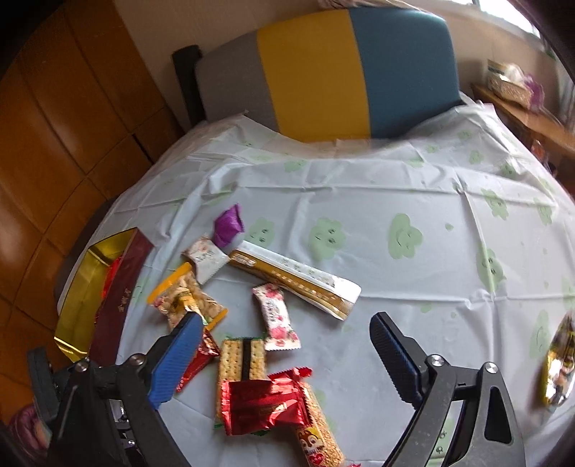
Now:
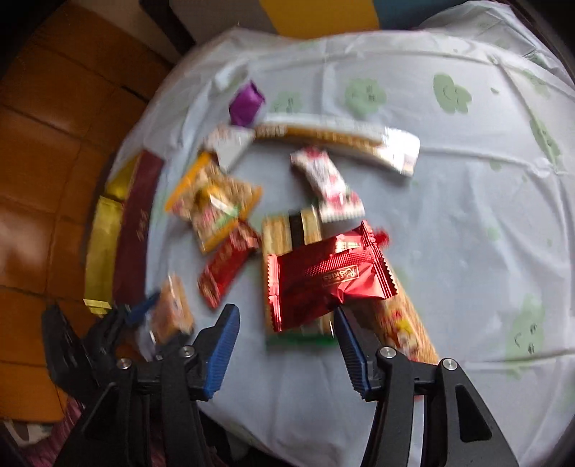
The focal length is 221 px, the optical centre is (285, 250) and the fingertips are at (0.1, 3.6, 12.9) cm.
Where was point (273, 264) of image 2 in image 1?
[226, 388]
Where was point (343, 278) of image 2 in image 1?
[274, 410]
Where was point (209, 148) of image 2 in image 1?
[191, 258]
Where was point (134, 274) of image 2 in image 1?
[109, 339]
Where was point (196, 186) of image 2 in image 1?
[176, 291]
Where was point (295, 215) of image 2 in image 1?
[248, 342]
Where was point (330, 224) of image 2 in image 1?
[272, 352]
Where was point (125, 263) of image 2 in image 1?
[103, 327]
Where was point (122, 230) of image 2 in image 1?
[105, 298]
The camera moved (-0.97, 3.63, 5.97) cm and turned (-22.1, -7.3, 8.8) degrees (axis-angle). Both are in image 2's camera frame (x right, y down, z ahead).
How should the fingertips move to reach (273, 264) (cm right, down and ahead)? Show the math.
In image 1: (226, 388)
Lens distortion: too large to triangulate
Estimated depth: about 15.1 cm
Right of the camera = (x - centre x) * depth / focal length = (273 - 285) * 15.1 / 221 = -0.8 cm
Down from the camera = (y - centre y) * depth / focal length = (264 - 250) * 15.1 / 221 = 1.0 cm
From the fingertips = (right, down, depth) - fingertips = (-0.8, 1.0, 15.1) - (0.1, 3.6, 12.9) = (-0.9, -2.6, 2.2) cm
Between the fingers? no
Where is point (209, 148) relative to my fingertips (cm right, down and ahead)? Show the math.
In image 1: (191, 258)
Lens distortion: too large to triangulate
Estimated depth: about 23.0 cm
Right of the camera: about -9.0 cm
Down from the camera: about -12.1 cm
From the fingertips = (right, down, depth) - fingertips = (-9.0, -12.1, 23.0) - (0.1, 3.6, 12.9) = (-9.1, -15.7, 10.1) cm
Between the fingers? no
